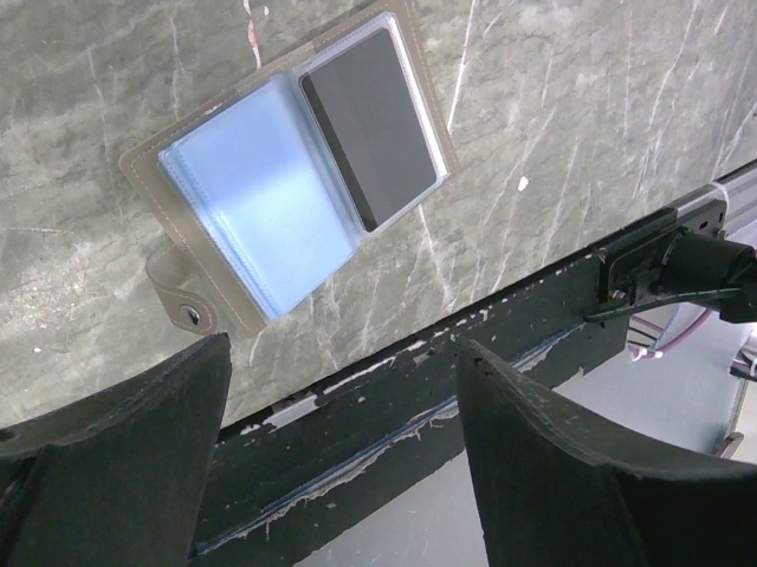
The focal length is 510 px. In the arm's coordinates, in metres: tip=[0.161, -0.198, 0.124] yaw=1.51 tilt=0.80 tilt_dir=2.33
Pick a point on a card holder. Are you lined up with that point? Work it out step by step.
Card holder: at (291, 168)
Spot straight below the gripper: (208, 257)
Offset right in the picture ≈ 0.037 m
Offset up in the picture ≈ 0.040 m
Picture right, in the arm's axes = (cos(yaw), sin(yaw)) = (cos(1.51), sin(1.51)) = (0.061, 0.998)
Picture up, in the arm's axes = (-sin(yaw), cos(yaw)) = (-0.998, 0.061)
Move = offset right × picture right + offset up × picture up = 0.037 × (0.061, 0.998) + 0.040 × (-0.998, 0.061) = (-0.038, 0.039) m
Goal = tip + move = (0.161, -0.198) + (-0.038, 0.039) = (0.123, -0.159) m
Length of the move = √((-0.038)² + 0.039²) = 0.054 m
Lined up (within 0.02 m)? 0.054 ≥ 0.02, so no
